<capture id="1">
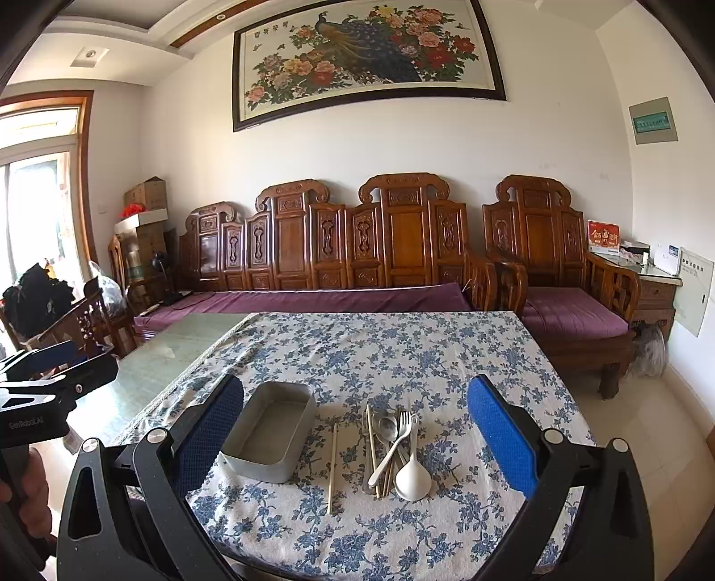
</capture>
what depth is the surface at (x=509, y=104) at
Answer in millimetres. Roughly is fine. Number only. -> 1153
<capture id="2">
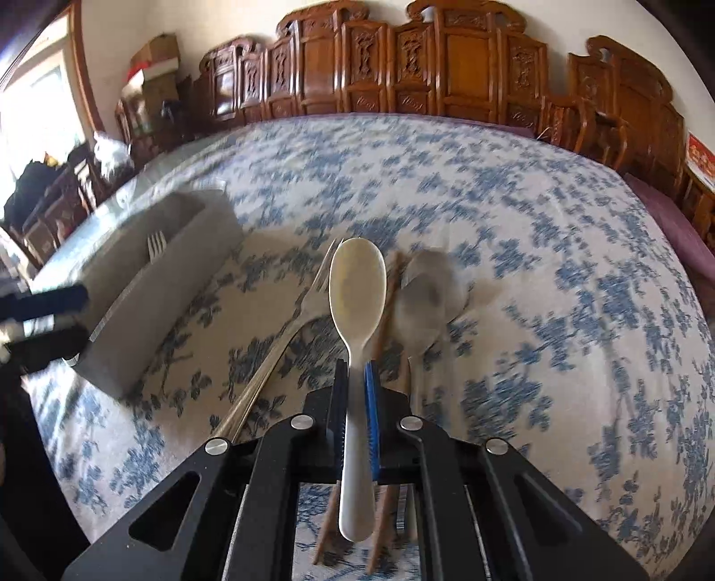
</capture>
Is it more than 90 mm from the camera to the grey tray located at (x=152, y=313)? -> Yes
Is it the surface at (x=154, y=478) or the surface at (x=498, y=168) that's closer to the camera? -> surface at (x=154, y=478)
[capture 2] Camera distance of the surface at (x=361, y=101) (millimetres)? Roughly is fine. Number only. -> 1033
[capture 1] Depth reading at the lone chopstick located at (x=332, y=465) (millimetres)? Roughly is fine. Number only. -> 390
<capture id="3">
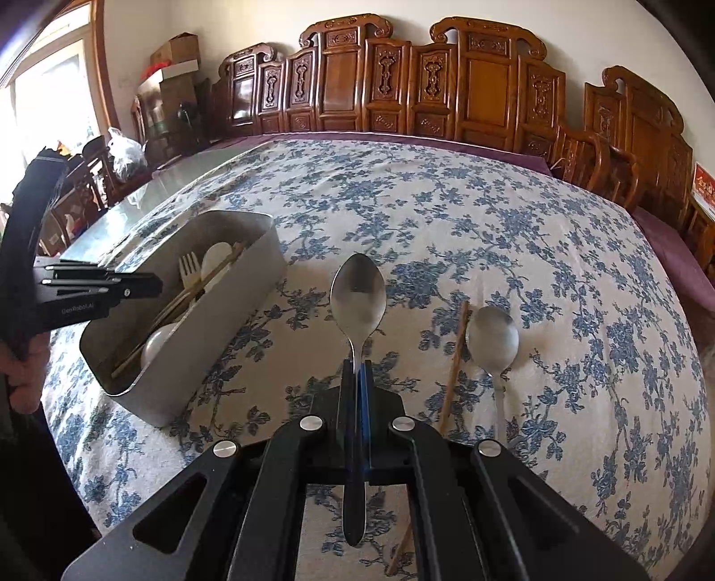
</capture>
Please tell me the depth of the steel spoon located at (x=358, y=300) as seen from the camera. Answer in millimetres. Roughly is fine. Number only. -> 143
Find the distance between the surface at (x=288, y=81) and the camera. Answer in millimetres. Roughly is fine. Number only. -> 1139
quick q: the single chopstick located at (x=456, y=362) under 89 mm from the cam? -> No
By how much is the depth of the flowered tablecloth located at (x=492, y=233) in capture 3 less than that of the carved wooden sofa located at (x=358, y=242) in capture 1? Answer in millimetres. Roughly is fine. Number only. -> 1288
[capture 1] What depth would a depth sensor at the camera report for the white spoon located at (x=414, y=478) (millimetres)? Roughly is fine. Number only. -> 332
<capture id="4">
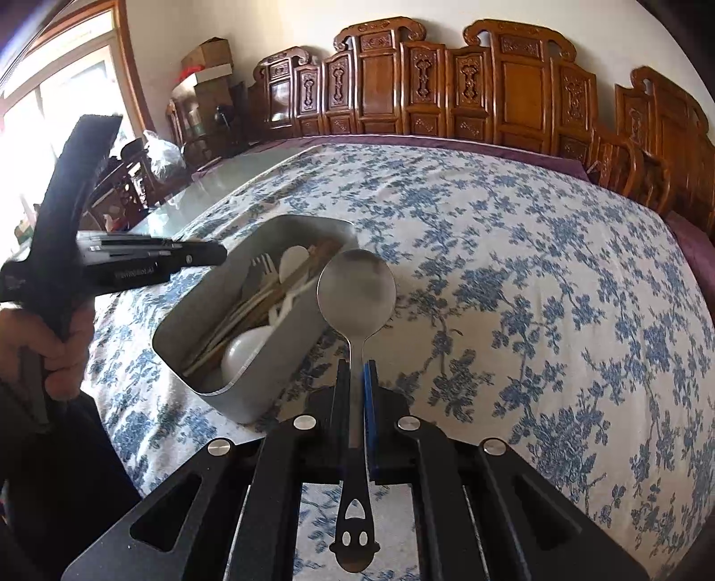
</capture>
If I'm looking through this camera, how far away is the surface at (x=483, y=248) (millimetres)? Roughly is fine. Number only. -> 294
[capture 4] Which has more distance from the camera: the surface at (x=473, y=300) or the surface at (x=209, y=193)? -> surface at (x=209, y=193)
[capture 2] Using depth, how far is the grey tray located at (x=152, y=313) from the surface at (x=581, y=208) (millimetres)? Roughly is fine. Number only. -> 459
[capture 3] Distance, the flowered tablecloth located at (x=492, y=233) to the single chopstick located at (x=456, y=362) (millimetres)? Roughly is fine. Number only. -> 185
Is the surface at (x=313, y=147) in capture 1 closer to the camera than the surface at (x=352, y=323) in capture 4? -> No
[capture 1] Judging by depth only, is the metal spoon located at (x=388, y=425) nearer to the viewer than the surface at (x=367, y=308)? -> Yes
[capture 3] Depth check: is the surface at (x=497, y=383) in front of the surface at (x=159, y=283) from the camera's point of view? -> Yes
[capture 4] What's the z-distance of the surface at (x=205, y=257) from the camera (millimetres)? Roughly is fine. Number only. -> 188
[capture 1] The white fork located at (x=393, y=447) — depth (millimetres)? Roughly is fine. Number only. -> 401
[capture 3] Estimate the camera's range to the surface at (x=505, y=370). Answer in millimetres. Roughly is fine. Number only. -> 177
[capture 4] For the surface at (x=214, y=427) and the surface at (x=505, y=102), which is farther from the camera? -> surface at (x=505, y=102)
